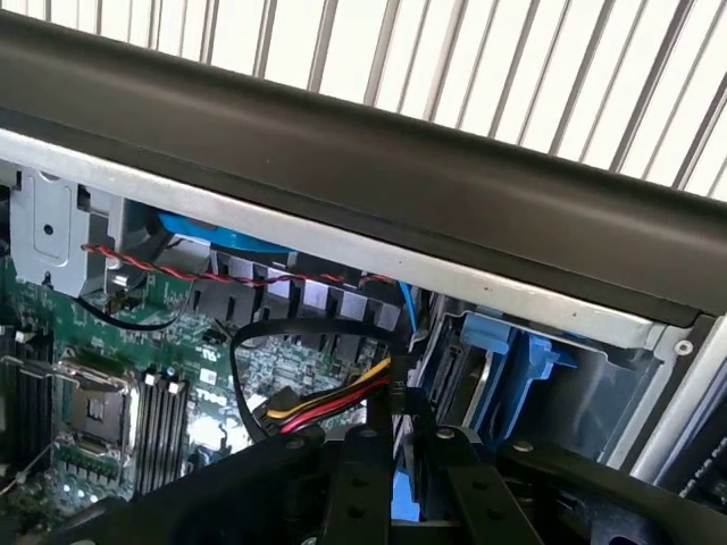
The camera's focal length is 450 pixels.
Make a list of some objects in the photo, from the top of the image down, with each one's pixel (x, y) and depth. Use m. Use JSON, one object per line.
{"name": "blue plastic latch", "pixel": [180, 225], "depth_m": 0.173}
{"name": "red twisted wire", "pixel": [103, 250], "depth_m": 0.171}
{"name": "black flat cable", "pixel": [88, 307], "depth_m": 0.330}
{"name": "blue plastic latch", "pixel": [479, 330], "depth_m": 0.159}
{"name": "black flat cable", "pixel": [391, 341], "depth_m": 0.229}
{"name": "green motherboard", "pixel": [192, 351], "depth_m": 0.354}
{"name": "blue plastic latch", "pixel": [535, 355], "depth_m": 0.179}
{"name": "blue plastic latch", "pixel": [486, 407], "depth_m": 0.214}

